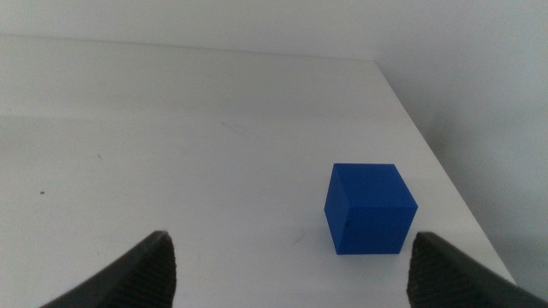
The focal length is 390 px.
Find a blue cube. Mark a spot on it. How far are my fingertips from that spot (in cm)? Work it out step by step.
Where the fingertips would meet: pixel (295, 256), depth: about 11.9 cm
Blue cube: pixel (370, 210), depth: about 27.2 cm
Forward = object depth - fingertip depth = 27.2 - 11.9 = 15.3 cm
Right of the fingertips: about 6.1 cm
Down from the fingertips: about 0.8 cm
Distance = sqrt(forward^2 + right^2 + down^2) = sqrt(15.3^2 + 6.1^2 + 0.8^2) = 16.5 cm
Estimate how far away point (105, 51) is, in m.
0.566
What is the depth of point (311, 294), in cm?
27.2
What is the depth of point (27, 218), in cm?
30.3
